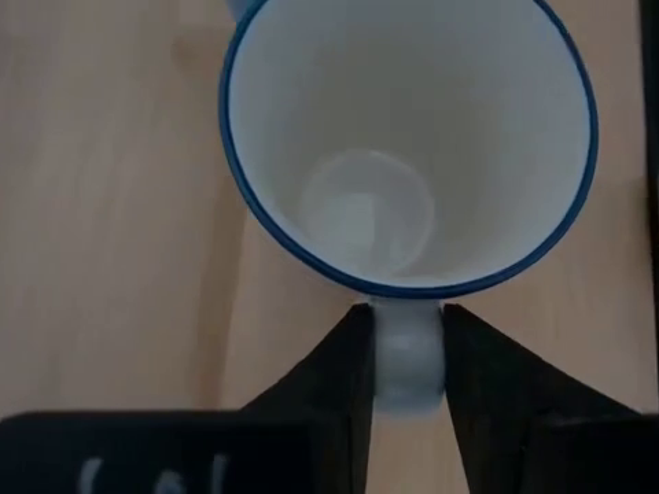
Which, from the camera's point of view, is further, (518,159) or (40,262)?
(40,262)

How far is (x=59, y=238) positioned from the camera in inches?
7.85

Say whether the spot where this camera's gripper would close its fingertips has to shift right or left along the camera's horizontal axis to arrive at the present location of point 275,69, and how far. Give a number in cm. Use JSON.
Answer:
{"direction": "left", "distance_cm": 3.3}

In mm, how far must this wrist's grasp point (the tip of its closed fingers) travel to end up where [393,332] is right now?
12

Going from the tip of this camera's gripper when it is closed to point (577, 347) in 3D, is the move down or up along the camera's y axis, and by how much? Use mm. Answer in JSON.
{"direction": "down", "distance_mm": 26}

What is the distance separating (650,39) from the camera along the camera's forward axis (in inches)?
8.95

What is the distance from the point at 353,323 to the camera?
3.67 inches

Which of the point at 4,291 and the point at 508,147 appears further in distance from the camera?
the point at 4,291

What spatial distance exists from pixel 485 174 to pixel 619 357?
0.432 feet

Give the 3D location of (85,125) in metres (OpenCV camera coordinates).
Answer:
(-0.109, -0.055, 0.210)

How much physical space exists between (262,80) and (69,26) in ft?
0.547

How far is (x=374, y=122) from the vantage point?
0.468 ft

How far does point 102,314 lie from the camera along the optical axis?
0.634 feet

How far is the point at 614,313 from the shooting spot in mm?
197

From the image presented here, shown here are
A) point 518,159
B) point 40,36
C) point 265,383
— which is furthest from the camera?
point 40,36

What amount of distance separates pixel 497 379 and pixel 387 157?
9.8 centimetres

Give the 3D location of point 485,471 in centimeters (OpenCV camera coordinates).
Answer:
(2.6, 3.7, 7.1)

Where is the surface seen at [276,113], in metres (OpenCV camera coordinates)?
(-0.013, -0.035, 0.118)

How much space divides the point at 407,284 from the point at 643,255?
0.176 m

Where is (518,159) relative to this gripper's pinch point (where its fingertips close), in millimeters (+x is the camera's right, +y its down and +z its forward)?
(31, -44, 8)

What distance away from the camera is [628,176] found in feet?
0.694

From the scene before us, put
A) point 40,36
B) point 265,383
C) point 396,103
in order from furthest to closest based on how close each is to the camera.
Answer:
point 40,36
point 265,383
point 396,103

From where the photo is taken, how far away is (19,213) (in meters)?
0.201

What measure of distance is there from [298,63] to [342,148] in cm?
3.5

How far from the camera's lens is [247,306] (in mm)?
195

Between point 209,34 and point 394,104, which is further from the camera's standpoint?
point 209,34

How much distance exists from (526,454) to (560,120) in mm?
80
